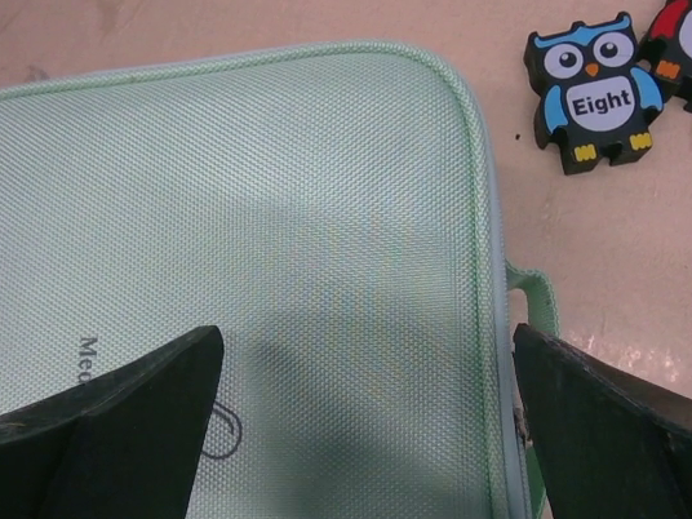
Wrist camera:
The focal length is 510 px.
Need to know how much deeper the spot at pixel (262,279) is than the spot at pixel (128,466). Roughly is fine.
About 3 inches.

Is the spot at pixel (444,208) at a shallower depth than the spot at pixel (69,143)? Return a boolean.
True

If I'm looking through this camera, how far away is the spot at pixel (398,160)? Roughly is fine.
About 6 inches.

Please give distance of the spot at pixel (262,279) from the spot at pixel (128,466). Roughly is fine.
About 3 inches.

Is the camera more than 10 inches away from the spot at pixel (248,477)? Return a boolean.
False

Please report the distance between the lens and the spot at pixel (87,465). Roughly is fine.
About 3 inches.

